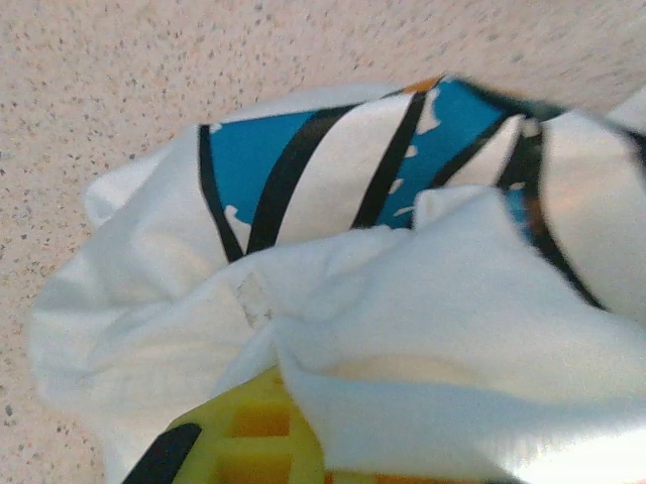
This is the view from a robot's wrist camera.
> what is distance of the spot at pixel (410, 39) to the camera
Approx. 21.1 cm.
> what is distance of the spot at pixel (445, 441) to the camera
Approx. 6.0 cm.
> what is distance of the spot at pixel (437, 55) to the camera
Approx. 20.9 cm.
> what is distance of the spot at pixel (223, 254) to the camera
Approx. 14.8 cm.
